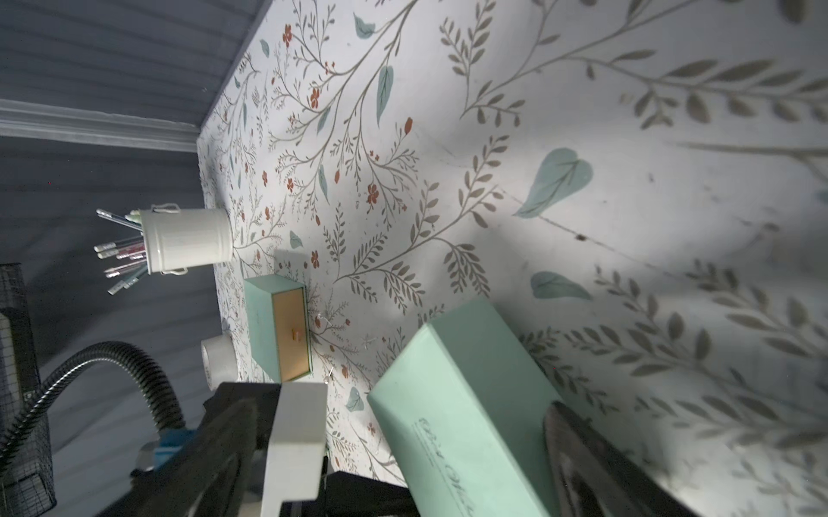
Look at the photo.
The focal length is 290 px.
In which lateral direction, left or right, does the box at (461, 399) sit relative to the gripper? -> right
